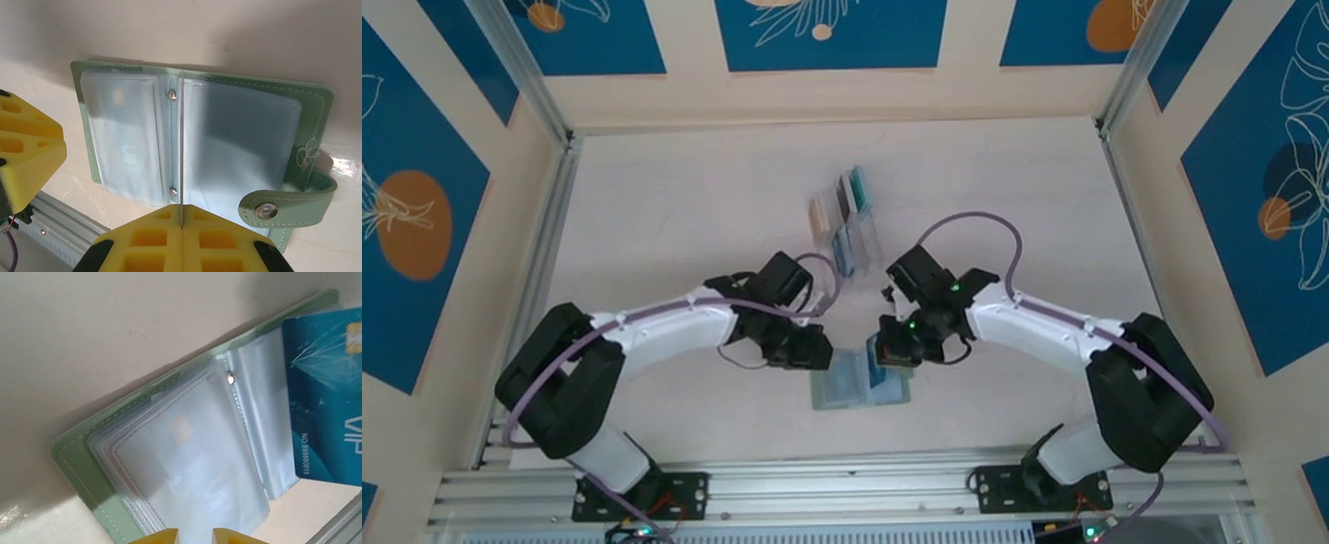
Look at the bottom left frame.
To center the blue card at x=338, y=398 on the tool axis, the gripper moves 6 cm to the right and 4 cm up.
Depth-wise, along the approach, the blue card at x=338, y=398 lies in front of the fingers by 5 cm.
